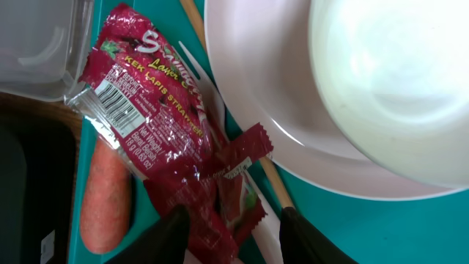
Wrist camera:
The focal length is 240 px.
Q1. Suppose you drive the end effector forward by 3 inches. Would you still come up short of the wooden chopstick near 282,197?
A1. No.

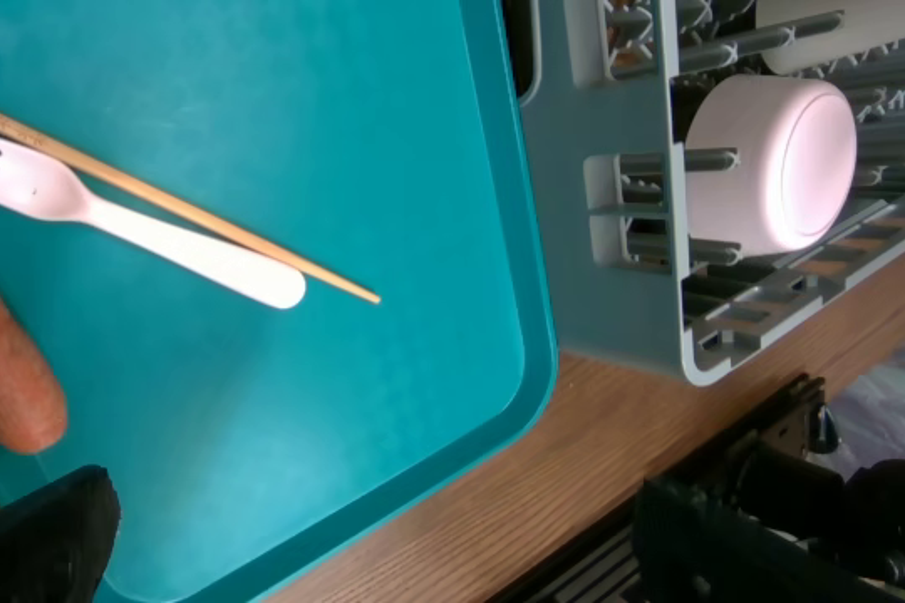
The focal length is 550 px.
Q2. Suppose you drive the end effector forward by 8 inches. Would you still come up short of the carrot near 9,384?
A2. No.

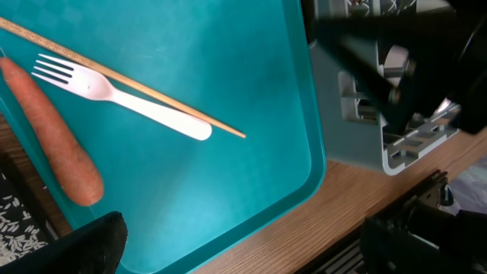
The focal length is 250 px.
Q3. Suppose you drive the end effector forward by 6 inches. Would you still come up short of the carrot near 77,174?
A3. No.

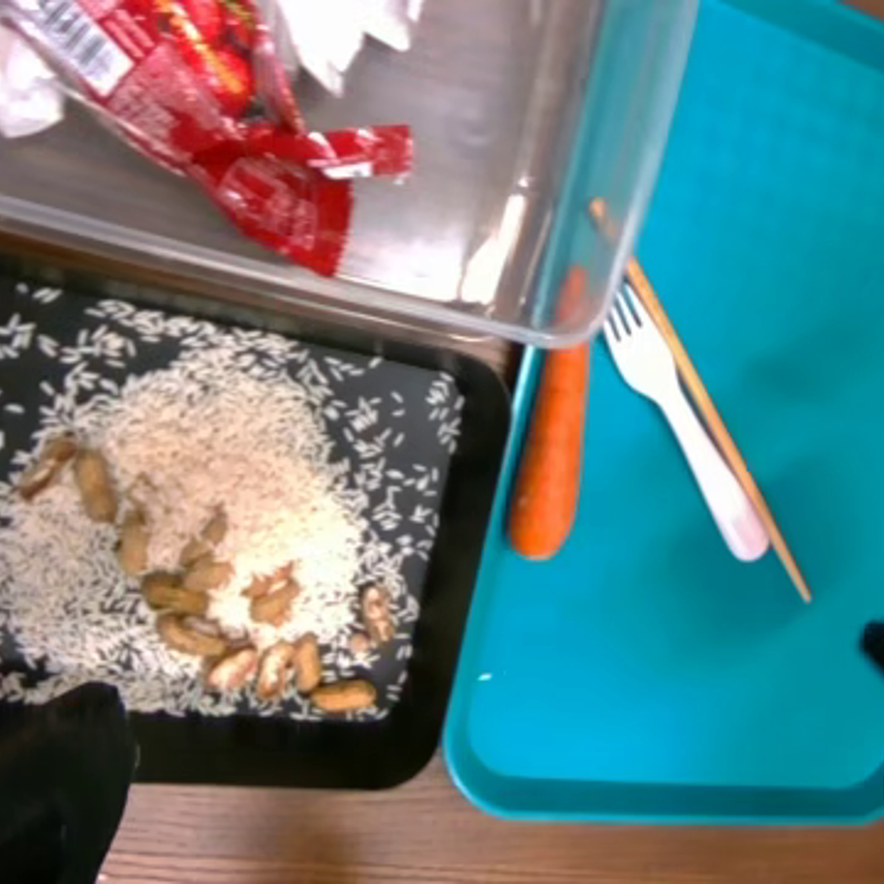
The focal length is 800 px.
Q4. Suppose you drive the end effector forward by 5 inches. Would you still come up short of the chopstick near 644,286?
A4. Yes.

